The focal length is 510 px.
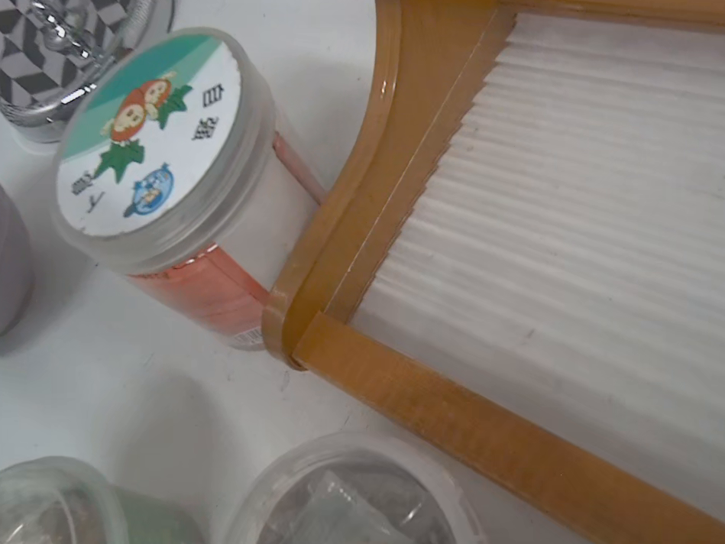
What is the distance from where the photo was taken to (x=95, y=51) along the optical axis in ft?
1.135

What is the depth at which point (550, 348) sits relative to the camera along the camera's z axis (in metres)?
0.184

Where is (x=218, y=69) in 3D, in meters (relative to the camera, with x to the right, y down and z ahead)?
(-0.047, -0.061, 0.171)

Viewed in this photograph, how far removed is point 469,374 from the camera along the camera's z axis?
187 millimetres

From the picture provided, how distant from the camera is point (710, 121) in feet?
0.670

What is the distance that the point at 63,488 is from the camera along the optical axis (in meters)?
0.143

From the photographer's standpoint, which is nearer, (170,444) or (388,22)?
(388,22)

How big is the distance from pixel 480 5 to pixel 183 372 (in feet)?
0.643

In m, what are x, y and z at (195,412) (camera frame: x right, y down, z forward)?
(-0.074, 0.059, 0.217)

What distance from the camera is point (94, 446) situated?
0.227m

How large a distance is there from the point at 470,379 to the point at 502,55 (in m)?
0.142

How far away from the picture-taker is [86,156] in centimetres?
17.5

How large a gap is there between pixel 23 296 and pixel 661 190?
0.310 meters

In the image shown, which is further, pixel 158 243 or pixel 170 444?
pixel 170 444

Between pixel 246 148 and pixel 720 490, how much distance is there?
16.9 cm

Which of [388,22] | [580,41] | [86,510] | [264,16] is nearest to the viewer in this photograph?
[86,510]

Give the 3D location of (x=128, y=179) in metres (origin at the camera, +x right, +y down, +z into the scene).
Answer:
(-0.076, -0.027, 0.164)

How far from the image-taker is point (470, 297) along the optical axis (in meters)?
0.201

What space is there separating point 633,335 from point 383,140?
11.0 centimetres

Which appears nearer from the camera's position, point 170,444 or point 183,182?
point 183,182

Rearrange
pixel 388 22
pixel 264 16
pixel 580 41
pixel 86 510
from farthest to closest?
pixel 264 16 → pixel 580 41 → pixel 388 22 → pixel 86 510

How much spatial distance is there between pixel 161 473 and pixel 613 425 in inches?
6.94

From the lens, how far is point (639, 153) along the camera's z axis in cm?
20.7
